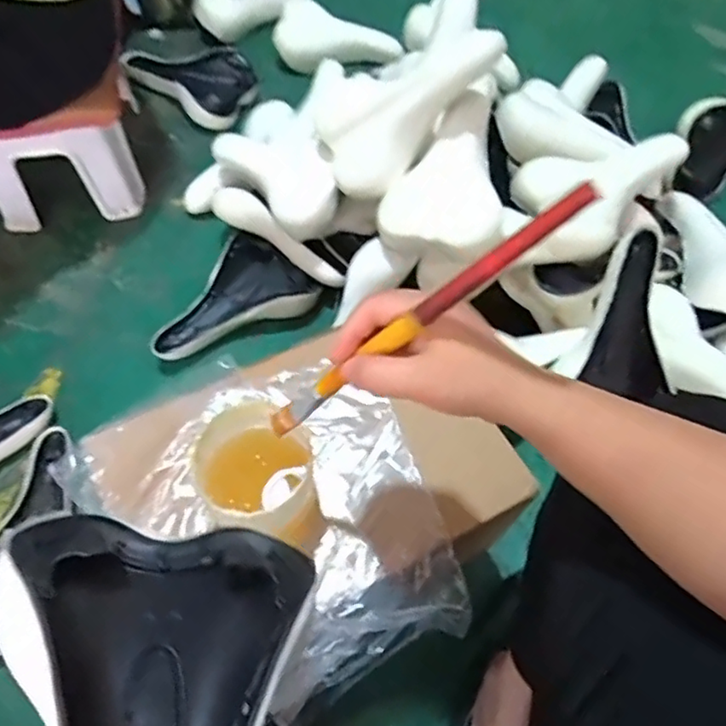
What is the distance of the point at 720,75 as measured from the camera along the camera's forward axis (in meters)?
1.39

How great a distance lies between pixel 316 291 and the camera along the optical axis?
3.006 ft

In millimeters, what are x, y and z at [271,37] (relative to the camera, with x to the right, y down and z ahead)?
(-179, -637, 1200)

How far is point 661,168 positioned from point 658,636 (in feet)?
2.42

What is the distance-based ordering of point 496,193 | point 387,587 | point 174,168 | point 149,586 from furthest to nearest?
point 174,168 → point 496,193 → point 387,587 → point 149,586

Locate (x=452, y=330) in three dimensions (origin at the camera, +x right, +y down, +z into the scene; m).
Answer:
(0.053, -0.019, 0.362)

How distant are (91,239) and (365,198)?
467 millimetres

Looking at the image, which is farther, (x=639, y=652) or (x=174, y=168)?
(x=174, y=168)

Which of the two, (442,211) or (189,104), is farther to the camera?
(189,104)

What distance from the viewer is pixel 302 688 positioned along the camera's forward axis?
472 mm

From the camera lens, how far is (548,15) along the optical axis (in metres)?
1.48

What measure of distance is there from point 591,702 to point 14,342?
0.86 meters

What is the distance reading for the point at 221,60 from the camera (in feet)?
3.68

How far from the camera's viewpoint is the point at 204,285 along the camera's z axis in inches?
36.21

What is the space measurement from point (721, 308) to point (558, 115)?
1.204 ft

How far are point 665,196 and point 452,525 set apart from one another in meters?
0.71

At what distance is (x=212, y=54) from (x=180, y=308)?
54.9 centimetres

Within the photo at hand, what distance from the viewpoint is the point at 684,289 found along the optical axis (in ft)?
2.90

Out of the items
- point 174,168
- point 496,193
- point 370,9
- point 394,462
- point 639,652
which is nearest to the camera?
point 639,652

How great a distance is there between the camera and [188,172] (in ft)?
3.45

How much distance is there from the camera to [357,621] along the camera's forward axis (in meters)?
0.50

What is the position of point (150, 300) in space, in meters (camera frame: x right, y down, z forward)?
(-0.321, -0.094, 0.924)
